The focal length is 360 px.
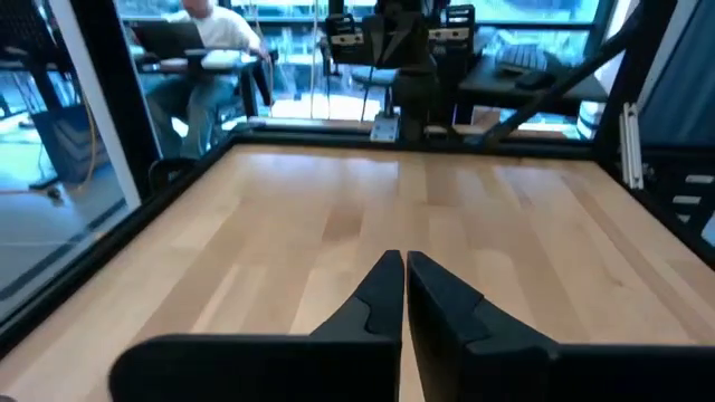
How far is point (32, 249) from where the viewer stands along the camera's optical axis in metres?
1.90

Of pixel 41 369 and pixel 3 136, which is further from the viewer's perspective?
pixel 3 136

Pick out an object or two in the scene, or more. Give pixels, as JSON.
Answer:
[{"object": "seated person", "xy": [207, 45]}]

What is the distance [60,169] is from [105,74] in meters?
1.86

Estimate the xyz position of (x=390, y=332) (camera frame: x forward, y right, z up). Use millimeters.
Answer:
(60, 5, -21)

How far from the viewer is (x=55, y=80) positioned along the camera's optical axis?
224.3cm

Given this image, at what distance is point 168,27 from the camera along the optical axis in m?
2.00

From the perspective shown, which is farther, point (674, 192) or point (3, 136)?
point (3, 136)

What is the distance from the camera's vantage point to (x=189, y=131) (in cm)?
234.5

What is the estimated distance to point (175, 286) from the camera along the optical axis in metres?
0.40

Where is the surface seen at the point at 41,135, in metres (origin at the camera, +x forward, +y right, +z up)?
(2.369, -2.111, 0.459)

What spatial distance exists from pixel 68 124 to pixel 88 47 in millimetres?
1671

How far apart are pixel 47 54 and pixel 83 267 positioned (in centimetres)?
212.4

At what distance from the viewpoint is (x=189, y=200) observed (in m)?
0.55

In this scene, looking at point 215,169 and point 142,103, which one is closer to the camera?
point 215,169

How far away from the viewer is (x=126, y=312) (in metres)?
0.36

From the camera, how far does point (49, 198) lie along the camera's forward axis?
92.46 inches

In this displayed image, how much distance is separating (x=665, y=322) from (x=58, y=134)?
3.09 m
